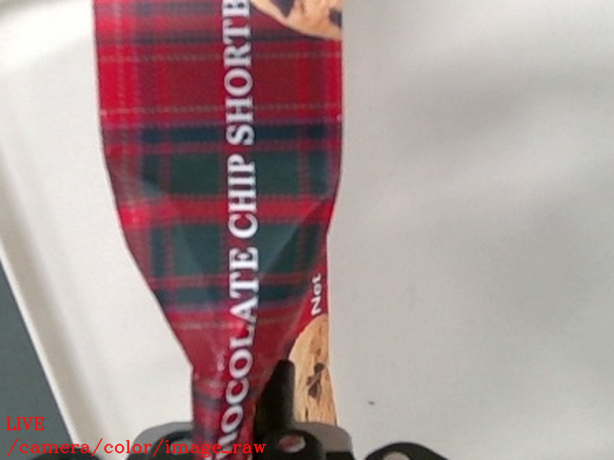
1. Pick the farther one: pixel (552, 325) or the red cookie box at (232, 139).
pixel (552, 325)
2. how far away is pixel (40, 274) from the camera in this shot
248 mm
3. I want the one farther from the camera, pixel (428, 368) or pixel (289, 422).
pixel (428, 368)
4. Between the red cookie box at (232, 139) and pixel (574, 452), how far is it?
246 mm
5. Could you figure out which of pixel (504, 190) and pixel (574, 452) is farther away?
pixel (574, 452)
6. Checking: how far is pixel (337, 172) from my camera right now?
103 mm
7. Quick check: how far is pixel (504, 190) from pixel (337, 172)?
147 mm
